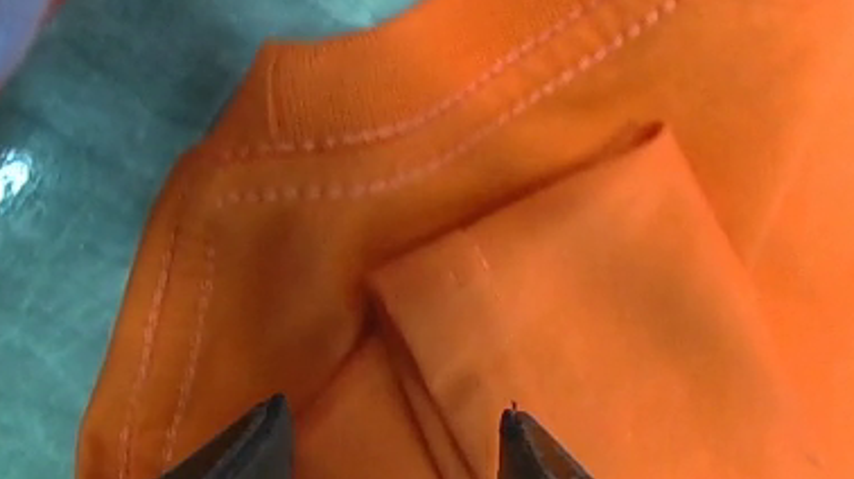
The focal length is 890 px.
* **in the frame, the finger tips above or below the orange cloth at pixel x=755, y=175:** Below.
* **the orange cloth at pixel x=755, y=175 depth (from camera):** 18.0 centimetres.
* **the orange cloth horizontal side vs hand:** Right.
